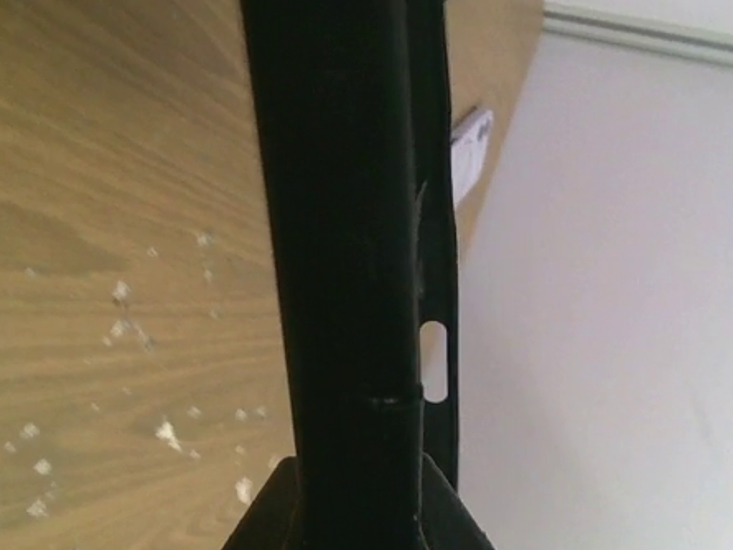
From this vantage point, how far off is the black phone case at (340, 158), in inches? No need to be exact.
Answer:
Close to 2 inches.
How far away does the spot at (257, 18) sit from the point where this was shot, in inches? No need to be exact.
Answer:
It's roughly 2 inches from the lens.
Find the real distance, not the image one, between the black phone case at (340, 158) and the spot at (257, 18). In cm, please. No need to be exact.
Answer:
I'd say 1 centimeter.
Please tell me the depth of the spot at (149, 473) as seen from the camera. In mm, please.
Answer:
Approximately 274 millimeters.
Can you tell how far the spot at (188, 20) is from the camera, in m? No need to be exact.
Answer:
Its depth is about 0.21 meters.
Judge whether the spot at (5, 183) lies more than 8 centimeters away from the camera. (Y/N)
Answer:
Y
